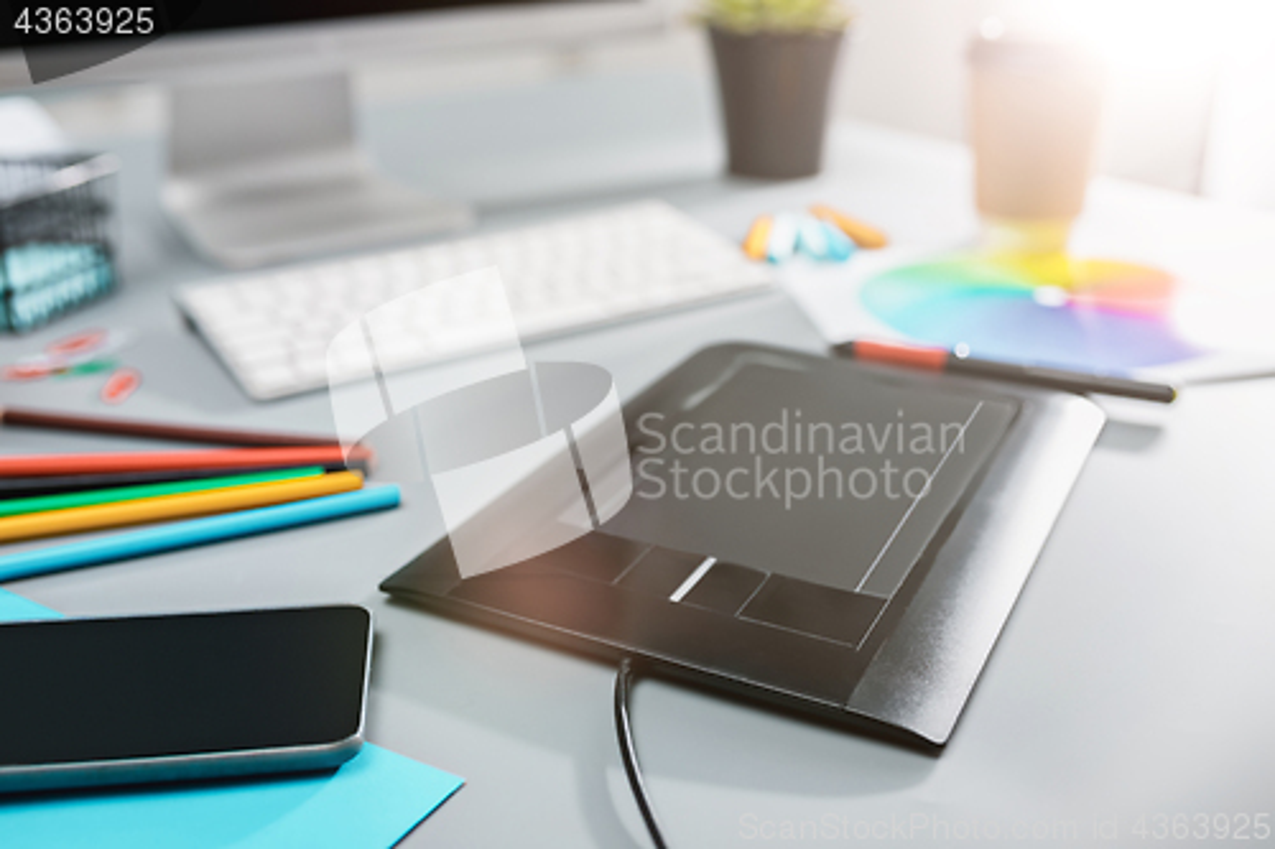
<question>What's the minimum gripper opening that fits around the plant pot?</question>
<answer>79 mm</answer>
